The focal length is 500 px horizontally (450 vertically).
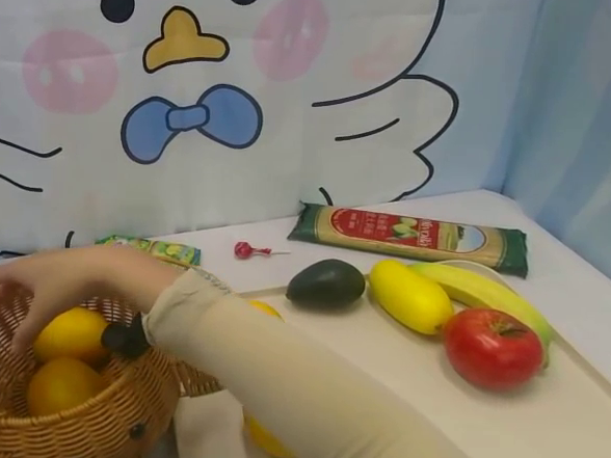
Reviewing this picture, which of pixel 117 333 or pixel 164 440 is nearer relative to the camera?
pixel 117 333

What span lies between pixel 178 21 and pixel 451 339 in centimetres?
50.4

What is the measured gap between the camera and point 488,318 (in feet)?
1.907

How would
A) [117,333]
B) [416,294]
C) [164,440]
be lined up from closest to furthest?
1. [117,333]
2. [164,440]
3. [416,294]

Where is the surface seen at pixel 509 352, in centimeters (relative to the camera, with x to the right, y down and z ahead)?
(18.3, 12.7, 55.7)

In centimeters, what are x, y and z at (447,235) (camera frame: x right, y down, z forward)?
(18.6, 0.7, 76.8)

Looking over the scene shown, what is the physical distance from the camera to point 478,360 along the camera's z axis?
1.829 ft

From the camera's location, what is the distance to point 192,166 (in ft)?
2.372

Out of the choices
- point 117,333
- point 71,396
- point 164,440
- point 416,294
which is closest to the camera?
point 117,333

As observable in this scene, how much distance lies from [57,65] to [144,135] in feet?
0.512

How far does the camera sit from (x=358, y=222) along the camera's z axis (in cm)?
77.9

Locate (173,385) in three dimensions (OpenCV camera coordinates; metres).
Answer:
(-0.120, 0.161, 0.464)

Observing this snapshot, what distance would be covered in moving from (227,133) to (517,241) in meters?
0.416

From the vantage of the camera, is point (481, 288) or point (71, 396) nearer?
point (71, 396)

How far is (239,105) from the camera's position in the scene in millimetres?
681

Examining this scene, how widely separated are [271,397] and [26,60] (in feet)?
1.616

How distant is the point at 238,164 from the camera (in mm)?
743

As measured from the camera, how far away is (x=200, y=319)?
343 millimetres

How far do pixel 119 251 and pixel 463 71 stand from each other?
57.6 centimetres

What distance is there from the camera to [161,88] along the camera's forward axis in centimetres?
62.7

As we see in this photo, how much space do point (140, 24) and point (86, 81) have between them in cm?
9.9

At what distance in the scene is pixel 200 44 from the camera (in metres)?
0.615
